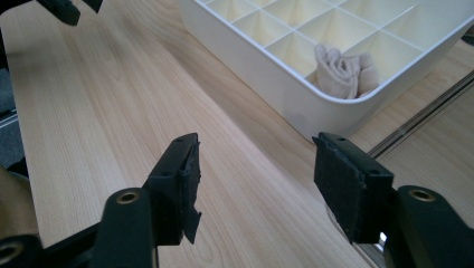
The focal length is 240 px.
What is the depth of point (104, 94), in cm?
30.3
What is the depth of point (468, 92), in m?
0.249
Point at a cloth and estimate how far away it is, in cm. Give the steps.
Pixel: (345, 73)
Edges: (316, 68), (377, 80)
Size in pixels = √((377 - 316)² + (80 - 68)²) = 62 px
Physical size ≈ 5.9 cm
Distance from the camera = focal length × physical size / size in pixels = 240 × 5.9 / 62 = 22.8 cm
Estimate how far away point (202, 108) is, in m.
0.275
